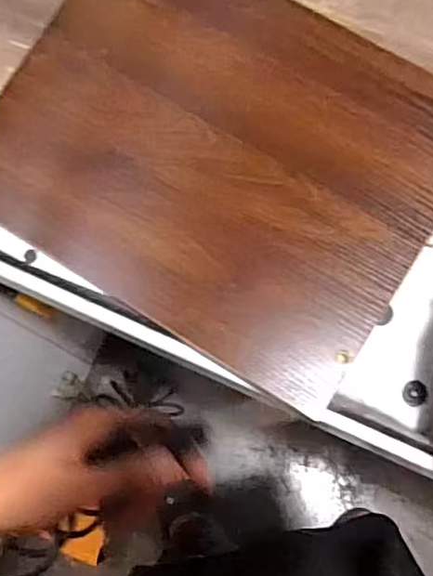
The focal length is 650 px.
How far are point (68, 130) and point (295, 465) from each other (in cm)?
105.4

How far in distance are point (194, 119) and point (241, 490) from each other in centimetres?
103.7

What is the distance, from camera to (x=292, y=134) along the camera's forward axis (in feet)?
1.825

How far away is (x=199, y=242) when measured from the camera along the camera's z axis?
548 mm

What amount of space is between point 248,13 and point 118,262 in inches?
9.45

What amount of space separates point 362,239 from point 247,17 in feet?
0.710

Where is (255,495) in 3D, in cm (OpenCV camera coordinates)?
(8.9, 46.6, 141.0)

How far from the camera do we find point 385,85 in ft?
1.854

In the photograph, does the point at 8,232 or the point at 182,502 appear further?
the point at 182,502

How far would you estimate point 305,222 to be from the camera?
543 millimetres

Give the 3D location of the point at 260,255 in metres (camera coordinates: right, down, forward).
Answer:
(0.036, -0.026, 0.544)

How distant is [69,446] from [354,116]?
0.361 metres

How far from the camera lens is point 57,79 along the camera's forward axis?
1.886 feet

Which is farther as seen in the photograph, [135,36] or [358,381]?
[135,36]

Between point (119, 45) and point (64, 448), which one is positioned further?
point (119, 45)

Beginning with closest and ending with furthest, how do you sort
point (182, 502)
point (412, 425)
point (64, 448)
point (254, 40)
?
point (64, 448) → point (412, 425) → point (254, 40) → point (182, 502)

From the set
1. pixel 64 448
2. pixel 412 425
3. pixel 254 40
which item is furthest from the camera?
pixel 254 40

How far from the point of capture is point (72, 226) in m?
0.559

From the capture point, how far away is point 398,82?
565 mm

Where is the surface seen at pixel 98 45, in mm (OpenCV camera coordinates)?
(-102, -207, 581)

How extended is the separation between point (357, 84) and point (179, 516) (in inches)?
41.36

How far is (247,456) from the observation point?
4.657ft

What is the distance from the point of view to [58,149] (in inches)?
22.25
